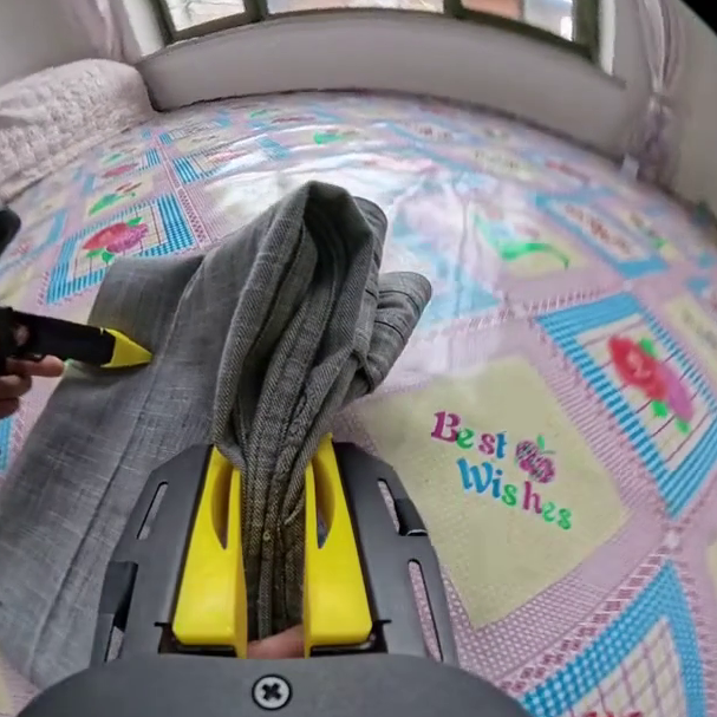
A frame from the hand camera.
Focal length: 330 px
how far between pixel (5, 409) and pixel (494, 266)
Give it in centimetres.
Around 51.3 centimetres
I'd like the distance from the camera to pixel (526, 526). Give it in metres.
Around 0.208 metres
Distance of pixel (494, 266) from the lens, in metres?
Around 0.404 metres
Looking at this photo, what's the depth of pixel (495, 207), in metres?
Around 0.524 metres
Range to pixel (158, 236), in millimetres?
Around 421 millimetres
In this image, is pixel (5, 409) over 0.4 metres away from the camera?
No
